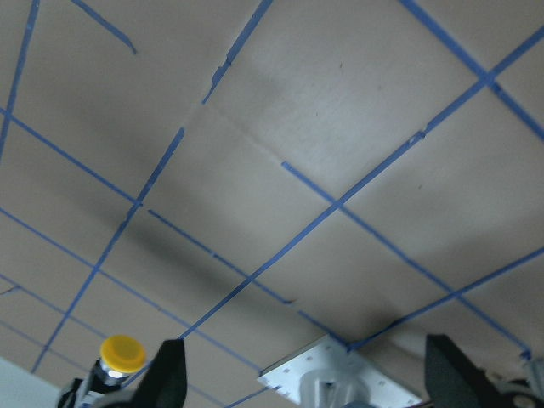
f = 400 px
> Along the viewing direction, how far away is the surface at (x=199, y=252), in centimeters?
I'd estimate 71 centimeters.
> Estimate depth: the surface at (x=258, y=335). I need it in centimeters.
Close to 82 centimeters.
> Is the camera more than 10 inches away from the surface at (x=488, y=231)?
Yes.
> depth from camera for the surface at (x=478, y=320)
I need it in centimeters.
About 64 centimeters from the camera.
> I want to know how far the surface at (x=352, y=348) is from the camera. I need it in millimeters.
It's 762 millimeters away.
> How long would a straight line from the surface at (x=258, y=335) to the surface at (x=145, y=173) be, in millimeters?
Around 409 millimeters.
